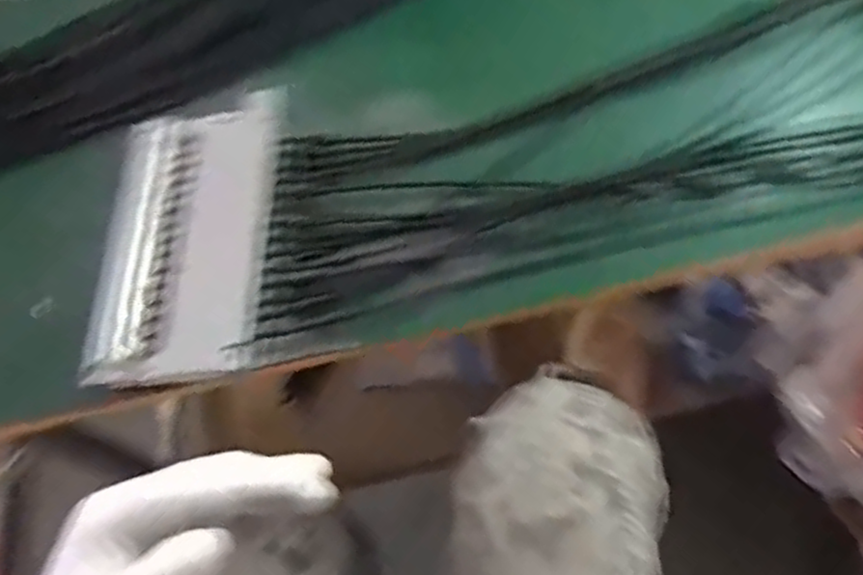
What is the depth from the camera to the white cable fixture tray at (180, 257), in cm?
50.8
